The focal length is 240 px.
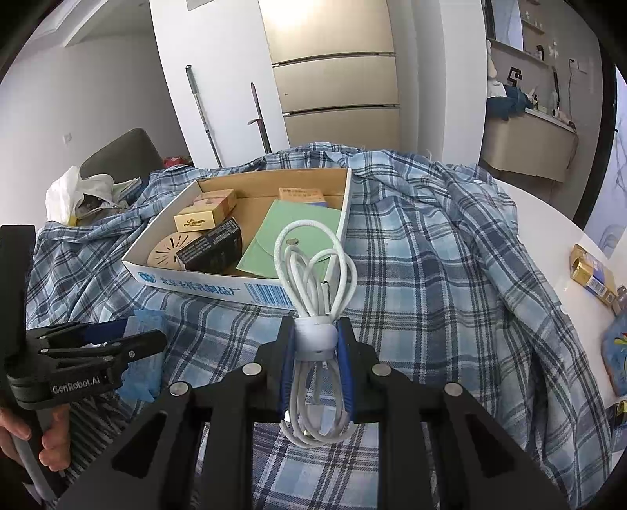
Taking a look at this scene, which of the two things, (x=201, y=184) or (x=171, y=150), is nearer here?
(x=201, y=184)

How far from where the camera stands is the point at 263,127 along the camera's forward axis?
3.800ft

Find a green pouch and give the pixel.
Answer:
[290,232]

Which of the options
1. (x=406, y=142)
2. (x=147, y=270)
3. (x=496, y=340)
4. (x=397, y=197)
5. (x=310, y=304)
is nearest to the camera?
(x=310, y=304)

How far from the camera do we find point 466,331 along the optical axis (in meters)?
0.151

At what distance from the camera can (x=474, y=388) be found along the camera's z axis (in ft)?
0.391

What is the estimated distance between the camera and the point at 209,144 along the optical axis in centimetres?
155.1

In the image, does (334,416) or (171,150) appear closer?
(334,416)

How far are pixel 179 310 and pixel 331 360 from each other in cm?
16.8

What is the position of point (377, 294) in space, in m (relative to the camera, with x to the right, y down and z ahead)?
(0.055, 0.028, 0.198)

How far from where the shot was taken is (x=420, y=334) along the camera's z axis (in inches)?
6.55

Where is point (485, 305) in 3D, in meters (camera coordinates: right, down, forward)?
(0.151, 0.038, 0.169)

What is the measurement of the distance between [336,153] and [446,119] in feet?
3.227

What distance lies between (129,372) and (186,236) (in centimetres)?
17.7

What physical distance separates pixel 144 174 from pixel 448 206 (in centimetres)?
103.3

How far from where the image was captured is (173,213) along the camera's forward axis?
0.299 m

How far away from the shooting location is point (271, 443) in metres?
0.123

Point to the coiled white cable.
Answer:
(316,271)

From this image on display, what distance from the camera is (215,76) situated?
1168 mm
